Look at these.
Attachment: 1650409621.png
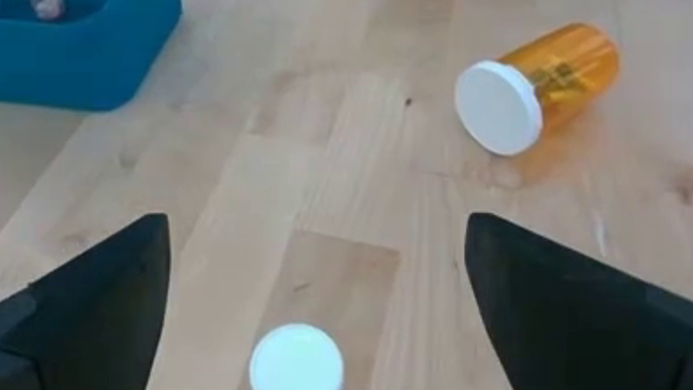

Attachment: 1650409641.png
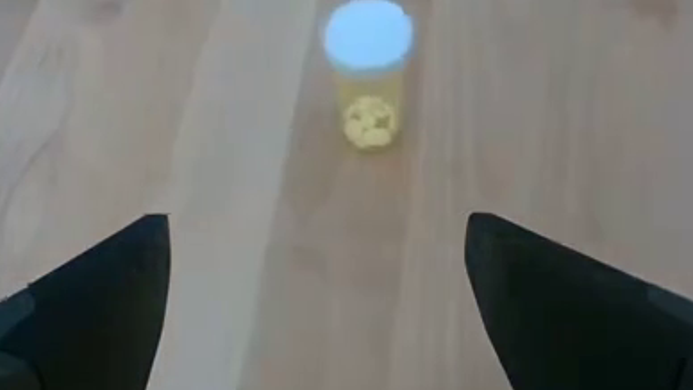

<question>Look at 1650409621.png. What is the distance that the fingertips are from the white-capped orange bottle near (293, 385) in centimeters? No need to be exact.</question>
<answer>7 centimetres</answer>
